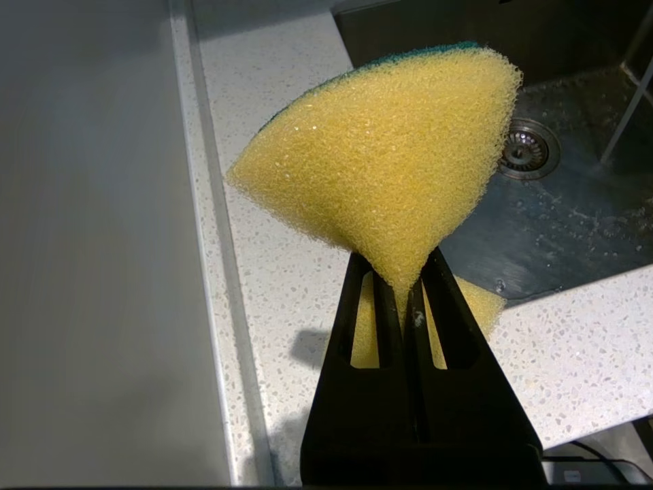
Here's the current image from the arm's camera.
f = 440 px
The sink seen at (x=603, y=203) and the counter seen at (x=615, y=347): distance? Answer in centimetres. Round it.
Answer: ~37 centimetres
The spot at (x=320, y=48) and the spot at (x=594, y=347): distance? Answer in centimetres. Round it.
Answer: ~39 centimetres
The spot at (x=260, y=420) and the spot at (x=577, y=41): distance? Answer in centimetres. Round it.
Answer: ~70 centimetres
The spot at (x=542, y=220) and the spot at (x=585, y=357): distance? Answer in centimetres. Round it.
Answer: ~34 centimetres
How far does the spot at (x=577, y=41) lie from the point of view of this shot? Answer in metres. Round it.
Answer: ~0.65 metres
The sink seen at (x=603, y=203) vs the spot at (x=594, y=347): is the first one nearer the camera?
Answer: no
